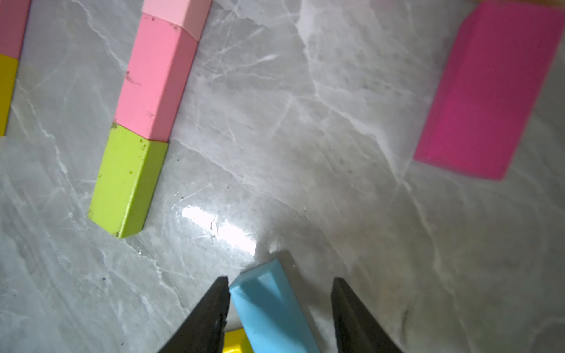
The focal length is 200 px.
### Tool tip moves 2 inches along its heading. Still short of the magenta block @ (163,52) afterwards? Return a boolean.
true

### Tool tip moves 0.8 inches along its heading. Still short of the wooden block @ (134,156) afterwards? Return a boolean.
true

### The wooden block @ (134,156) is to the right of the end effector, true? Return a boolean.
false

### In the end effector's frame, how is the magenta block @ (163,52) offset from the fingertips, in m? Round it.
0.07 left, then 0.10 up, then 0.06 forward

